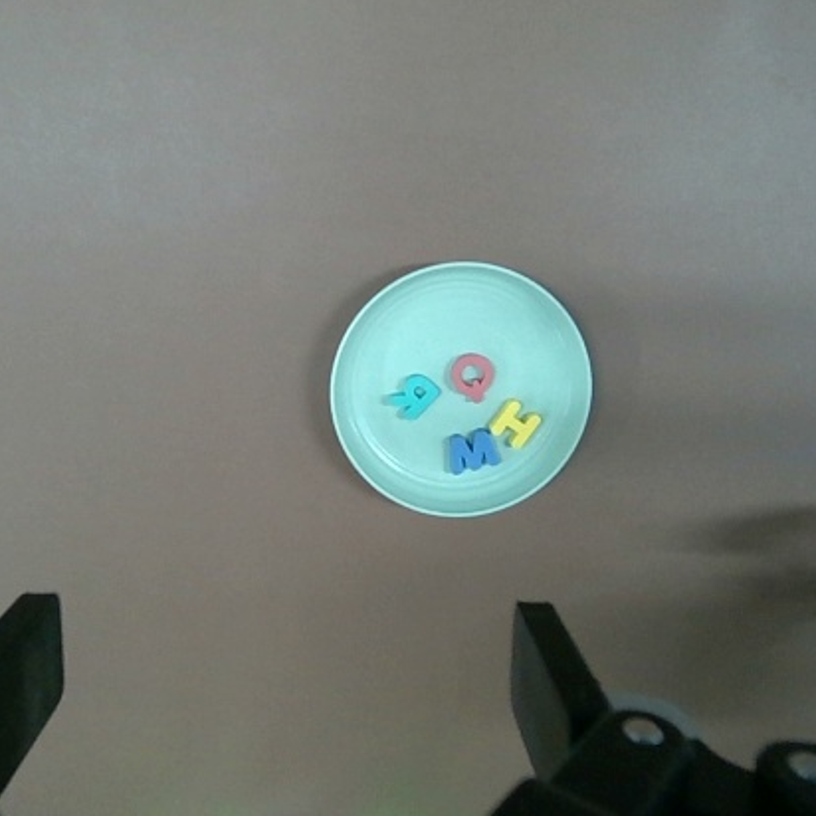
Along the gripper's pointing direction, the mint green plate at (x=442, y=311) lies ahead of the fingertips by 43.5 cm.
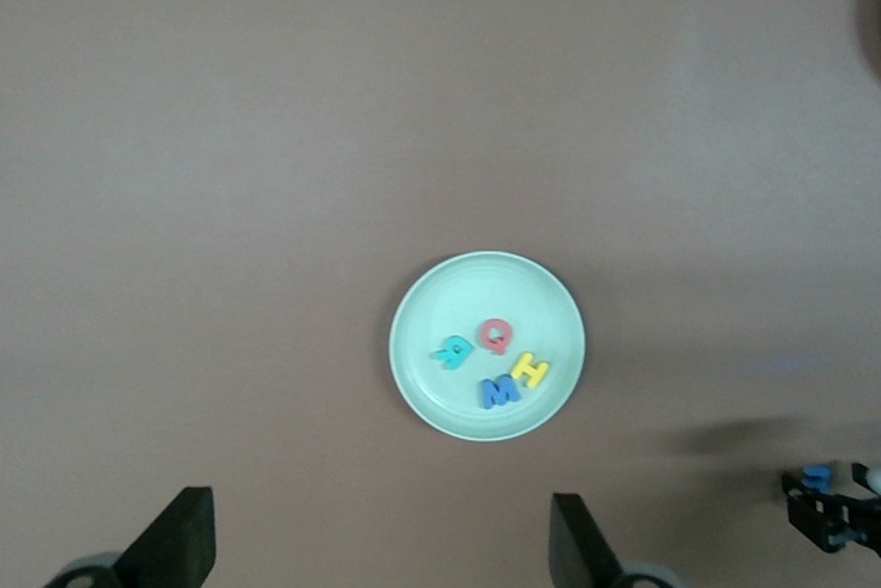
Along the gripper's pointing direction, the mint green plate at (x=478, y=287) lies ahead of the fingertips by 43.7 cm.
